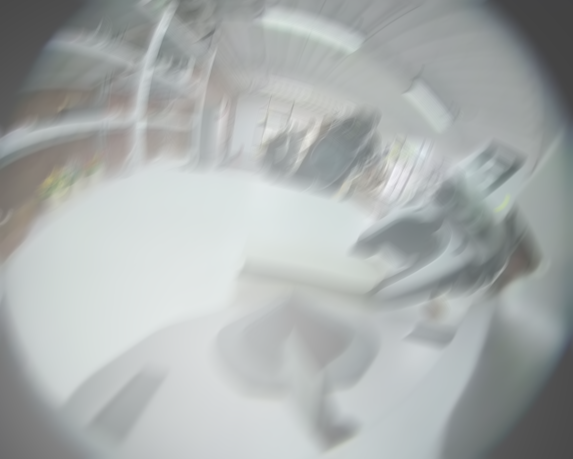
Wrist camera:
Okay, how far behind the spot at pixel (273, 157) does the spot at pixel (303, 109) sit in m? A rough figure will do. 1.6
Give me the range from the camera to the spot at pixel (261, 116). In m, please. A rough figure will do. 3.9
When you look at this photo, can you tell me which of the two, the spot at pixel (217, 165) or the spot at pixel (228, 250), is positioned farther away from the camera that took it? spot at pixel (217, 165)
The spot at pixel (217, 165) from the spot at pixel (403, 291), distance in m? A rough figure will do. 3.4
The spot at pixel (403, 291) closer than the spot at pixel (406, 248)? yes
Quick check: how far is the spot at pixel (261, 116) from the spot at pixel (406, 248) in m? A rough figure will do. 5.5
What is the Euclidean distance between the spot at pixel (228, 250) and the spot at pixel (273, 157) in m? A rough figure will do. 2.6
